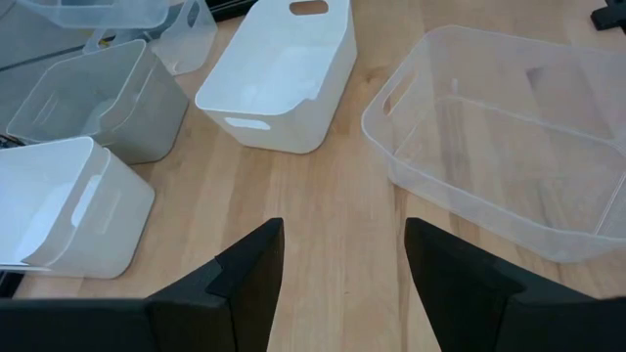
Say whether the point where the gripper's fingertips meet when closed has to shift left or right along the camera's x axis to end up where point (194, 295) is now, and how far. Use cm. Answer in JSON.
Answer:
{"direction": "left", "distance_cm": 3.3}

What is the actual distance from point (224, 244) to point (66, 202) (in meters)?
0.16

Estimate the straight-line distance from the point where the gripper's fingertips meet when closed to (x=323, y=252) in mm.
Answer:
204

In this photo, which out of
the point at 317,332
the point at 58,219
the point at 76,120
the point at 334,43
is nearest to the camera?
the point at 317,332

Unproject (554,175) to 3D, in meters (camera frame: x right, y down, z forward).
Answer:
(0.208, -0.004, 0.274)

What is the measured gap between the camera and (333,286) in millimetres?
289

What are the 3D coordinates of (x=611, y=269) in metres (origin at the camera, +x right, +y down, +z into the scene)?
(0.217, 0.066, 0.230)

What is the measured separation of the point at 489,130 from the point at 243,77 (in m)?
0.30

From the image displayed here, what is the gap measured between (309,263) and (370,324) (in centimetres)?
7.8

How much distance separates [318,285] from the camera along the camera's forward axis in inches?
11.56

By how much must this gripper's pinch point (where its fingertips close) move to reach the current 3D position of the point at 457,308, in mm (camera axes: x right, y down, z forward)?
(23, 11, -35)

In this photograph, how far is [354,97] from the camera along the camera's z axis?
392mm

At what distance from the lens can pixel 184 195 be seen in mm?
404

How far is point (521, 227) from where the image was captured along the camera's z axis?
221 millimetres

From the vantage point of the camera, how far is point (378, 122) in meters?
0.28

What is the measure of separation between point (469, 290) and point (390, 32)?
42.9 cm

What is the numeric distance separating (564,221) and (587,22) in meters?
0.24

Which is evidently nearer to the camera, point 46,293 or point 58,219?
point 58,219

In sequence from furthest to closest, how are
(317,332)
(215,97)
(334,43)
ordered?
(334,43) → (215,97) → (317,332)

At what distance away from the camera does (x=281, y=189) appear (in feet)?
1.18

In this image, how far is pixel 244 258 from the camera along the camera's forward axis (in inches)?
2.95

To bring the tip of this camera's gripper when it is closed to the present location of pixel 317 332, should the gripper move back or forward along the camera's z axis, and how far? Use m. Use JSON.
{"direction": "forward", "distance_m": 0.164}

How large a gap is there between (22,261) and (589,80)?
552mm

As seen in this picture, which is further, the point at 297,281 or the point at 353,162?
the point at 353,162

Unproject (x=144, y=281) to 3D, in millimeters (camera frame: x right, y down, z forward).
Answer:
(-196, 116, 359)

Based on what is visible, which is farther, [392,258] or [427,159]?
[427,159]

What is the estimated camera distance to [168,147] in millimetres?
452
